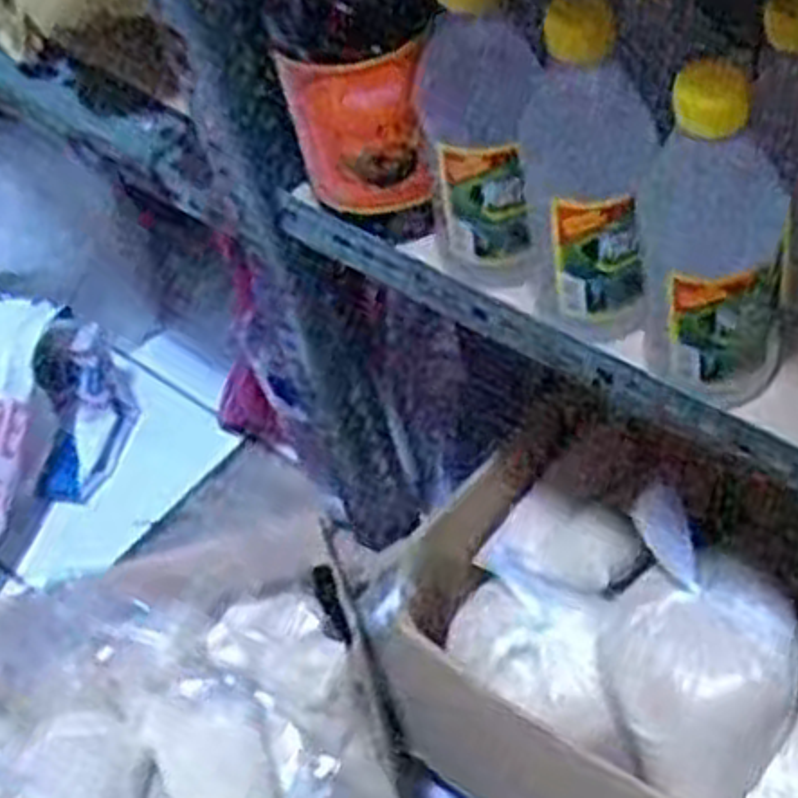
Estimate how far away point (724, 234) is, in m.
0.54
